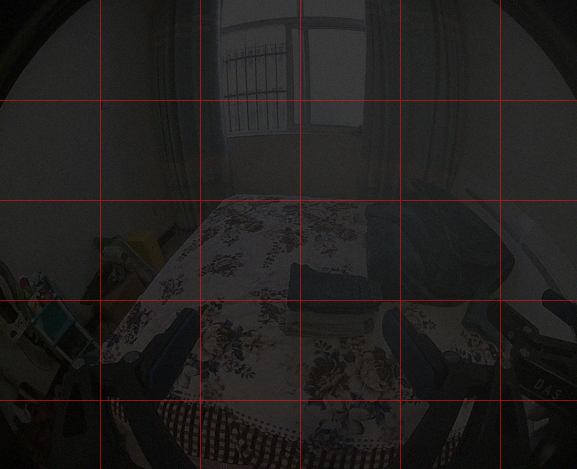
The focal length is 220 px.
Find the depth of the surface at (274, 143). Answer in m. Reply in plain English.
The surface at (274, 143) appears at a camera distance of 1.64 m.

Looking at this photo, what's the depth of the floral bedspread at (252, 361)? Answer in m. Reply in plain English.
Relative to the camera, the floral bedspread at (252, 361) sits at a depth of 0.60 m.

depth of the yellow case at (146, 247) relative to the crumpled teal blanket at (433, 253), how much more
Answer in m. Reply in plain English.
Seen from the camera, the yellow case at (146, 247) lies further off than the crumpled teal blanket at (433, 253) by about 0.62 m.

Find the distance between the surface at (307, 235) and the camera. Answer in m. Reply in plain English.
The depth of the surface at (307, 235) is 1.16 m.

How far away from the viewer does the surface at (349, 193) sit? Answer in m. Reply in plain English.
Seen from the camera, the surface at (349, 193) lies at a depth of 1.71 m.

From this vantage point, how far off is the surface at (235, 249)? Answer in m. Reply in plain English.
The surface at (235, 249) sits 1.07 m from the camera.

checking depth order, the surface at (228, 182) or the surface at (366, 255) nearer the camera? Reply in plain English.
When the surface at (228, 182) and the surface at (366, 255) are compared by distance to the camera, the closer is the surface at (366, 255).

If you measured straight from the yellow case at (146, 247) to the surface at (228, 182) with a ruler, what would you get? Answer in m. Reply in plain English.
In the real scene, the yellow case at (146, 247) and the surface at (228, 182) are separated by 0.89 m, point to point.

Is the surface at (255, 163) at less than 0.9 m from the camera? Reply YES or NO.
NO.

